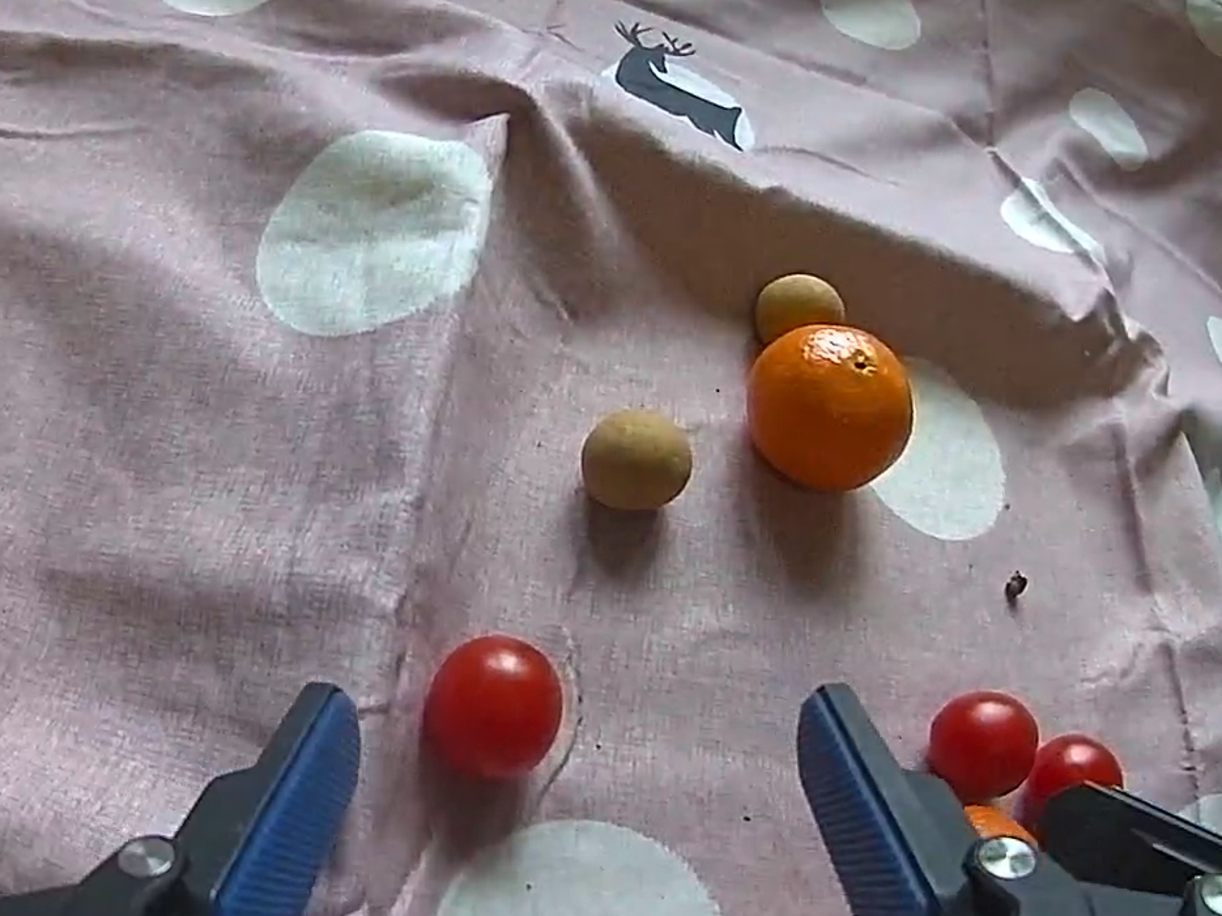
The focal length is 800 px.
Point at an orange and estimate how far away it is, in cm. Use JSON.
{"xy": [831, 409], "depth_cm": 19.3}
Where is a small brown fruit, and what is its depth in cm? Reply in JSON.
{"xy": [635, 456], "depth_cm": 18.4}
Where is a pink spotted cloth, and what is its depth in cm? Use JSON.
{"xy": [148, 337], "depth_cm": 17.2}
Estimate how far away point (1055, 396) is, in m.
0.271
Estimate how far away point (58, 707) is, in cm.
13.0
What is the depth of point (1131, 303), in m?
0.347
